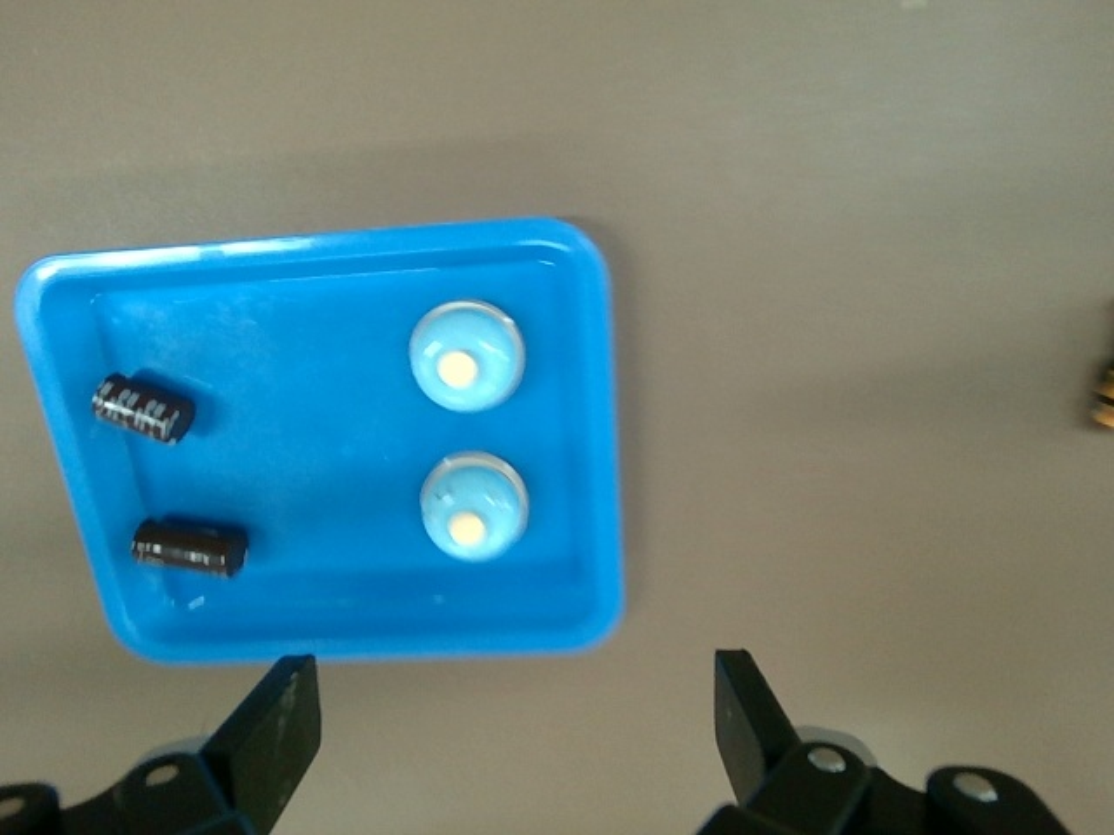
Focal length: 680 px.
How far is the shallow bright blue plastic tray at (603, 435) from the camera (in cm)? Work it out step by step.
True span ~ 33.3 cm
Edges: (61, 466), (616, 431)
Span in the image = sqrt((616 - 61)**2 + (466 - 431)**2) = 556 px
Distance from the camera = focal length * true span / span in the image = 680 * 33.3 / 556 = 40.7 cm
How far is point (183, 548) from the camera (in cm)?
42.2
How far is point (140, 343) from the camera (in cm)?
40.7
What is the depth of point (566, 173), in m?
0.37
